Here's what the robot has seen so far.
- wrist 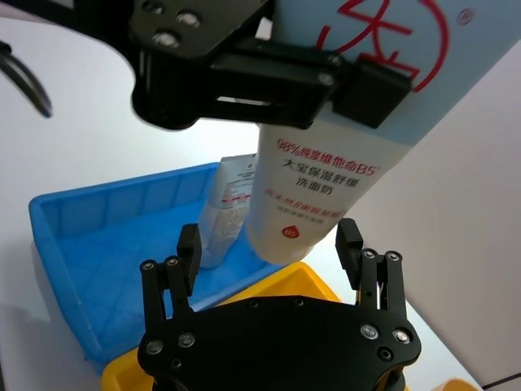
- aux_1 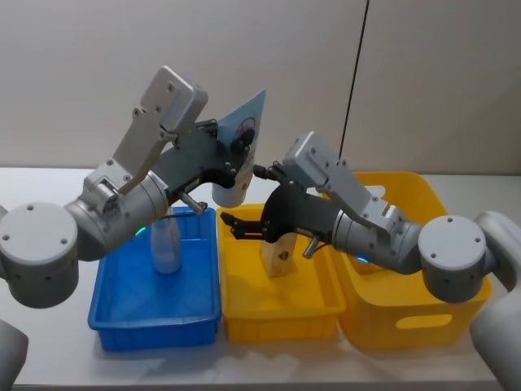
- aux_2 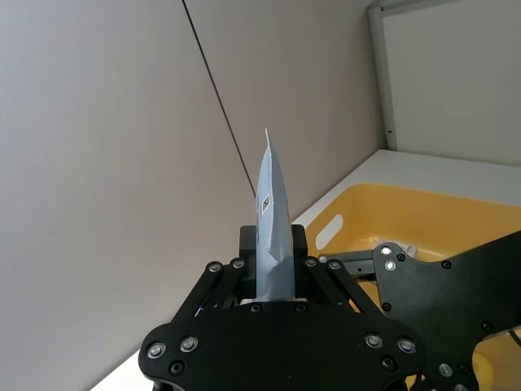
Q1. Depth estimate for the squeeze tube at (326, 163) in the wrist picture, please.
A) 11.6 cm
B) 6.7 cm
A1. A)

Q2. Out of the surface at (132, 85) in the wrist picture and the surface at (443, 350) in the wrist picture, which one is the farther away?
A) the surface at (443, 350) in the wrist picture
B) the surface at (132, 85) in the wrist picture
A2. B)

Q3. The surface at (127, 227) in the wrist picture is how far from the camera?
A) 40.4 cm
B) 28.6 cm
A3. A)

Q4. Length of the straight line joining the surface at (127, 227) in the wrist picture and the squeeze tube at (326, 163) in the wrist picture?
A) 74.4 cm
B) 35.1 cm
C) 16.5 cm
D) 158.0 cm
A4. B)

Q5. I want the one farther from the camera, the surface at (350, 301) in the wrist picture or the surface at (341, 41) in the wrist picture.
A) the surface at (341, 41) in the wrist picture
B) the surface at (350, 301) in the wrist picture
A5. B)

